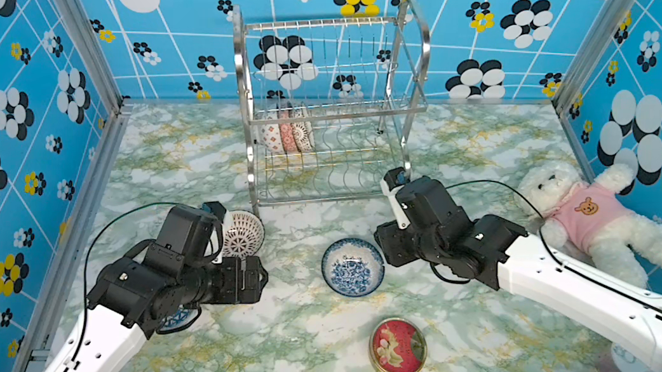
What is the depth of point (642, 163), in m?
0.984
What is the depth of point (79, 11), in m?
1.038
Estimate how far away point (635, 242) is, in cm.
87.5
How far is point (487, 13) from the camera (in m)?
1.074
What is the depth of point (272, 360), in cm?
83.0
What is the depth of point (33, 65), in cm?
91.8
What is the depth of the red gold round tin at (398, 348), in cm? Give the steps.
Endpoints: (376, 370), (419, 327)
True span ≈ 10.7 cm
Span in pixels = √((419 - 376)² + (370 - 327)²) = 61 px
Focal length ≈ 470 px
Depth = focal length × true span / span in pixels = 470 × 10.7 / 61 = 82.4 cm
